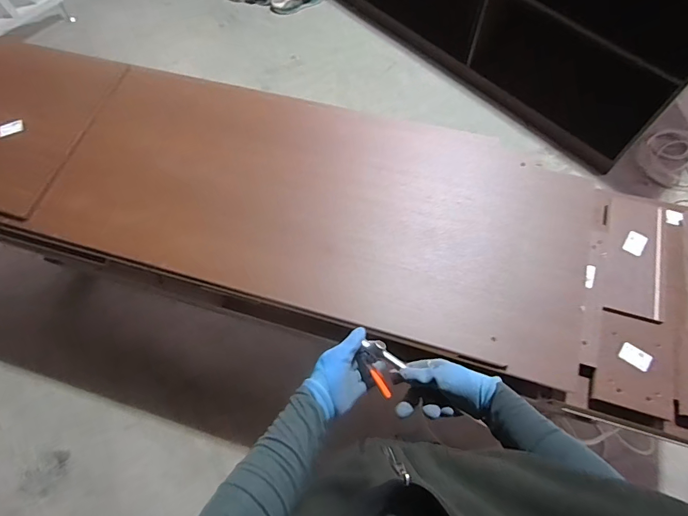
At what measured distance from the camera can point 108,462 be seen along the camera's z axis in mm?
1395

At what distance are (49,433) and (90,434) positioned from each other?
134 mm

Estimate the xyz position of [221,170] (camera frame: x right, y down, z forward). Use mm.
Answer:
(-342, -245, 1141)

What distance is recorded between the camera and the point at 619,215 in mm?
1087

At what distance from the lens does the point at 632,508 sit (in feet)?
0.82

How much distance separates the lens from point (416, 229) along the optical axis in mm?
1021

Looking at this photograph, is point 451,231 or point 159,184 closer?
point 451,231

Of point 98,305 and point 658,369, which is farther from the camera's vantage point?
point 98,305

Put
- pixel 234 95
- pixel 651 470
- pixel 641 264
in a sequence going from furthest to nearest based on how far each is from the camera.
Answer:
1. pixel 651 470
2. pixel 234 95
3. pixel 641 264

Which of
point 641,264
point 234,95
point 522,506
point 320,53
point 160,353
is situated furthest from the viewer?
point 320,53

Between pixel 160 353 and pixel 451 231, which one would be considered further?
pixel 160 353

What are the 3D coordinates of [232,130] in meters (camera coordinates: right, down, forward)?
(-0.313, -0.356, 1.146)

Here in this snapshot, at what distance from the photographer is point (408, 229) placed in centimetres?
102.1

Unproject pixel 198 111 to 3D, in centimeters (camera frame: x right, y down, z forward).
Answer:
(-42.1, -42.2, 118.4)

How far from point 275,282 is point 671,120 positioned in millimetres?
2033

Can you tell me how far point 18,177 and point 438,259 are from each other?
1248 mm

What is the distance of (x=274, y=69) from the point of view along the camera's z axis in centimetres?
223.9

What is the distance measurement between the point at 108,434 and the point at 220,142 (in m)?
1.10

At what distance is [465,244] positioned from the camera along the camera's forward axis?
39.60 inches

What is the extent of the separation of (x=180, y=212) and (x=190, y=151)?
0.18 m

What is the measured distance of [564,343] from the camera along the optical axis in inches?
37.84

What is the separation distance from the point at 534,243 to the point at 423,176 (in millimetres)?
325

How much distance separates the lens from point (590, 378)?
0.94m
